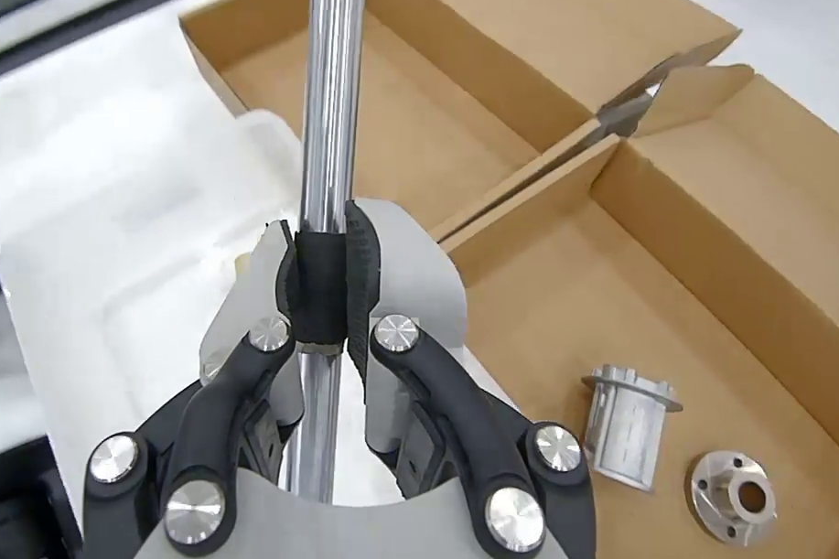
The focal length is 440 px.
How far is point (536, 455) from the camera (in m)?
0.070
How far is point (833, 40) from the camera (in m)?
1.476
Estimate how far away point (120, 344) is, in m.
0.332
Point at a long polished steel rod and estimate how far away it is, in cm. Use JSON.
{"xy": [336, 20], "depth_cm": 12.1}
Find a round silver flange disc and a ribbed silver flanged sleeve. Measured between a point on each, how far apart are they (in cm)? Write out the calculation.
Round silver flange disc: pixel (731, 491), depth ≈ 24.5 cm
Ribbed silver flanged sleeve: pixel (629, 424), depth ≈ 26.1 cm
Gap across the image ≈ 7.1 cm
Depth gap = 26.1 - 24.5 = 1.6 cm
Total distance = √(gap across the image² + depth gap²) = √(7.1² + 1.6²) = 7.3 cm
